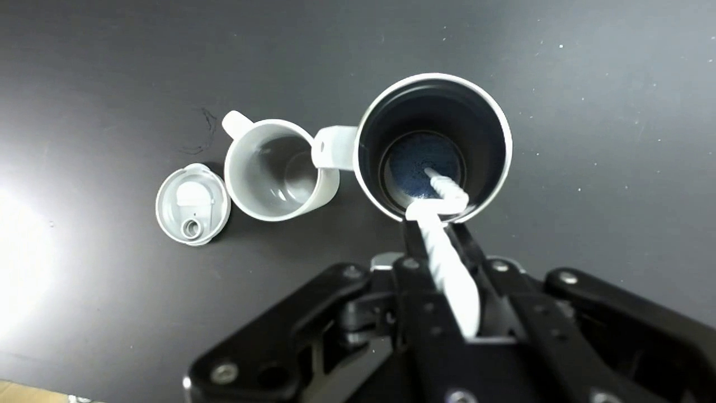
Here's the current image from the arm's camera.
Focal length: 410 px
How wide is the small round lid at (192, 196), so I know how far to open the claw? Tell me briefly.

roughly 0.088 m

So how far away from us is the cup at (279, 188) in this picture? Tell me briefly.

Around 0.453 m.

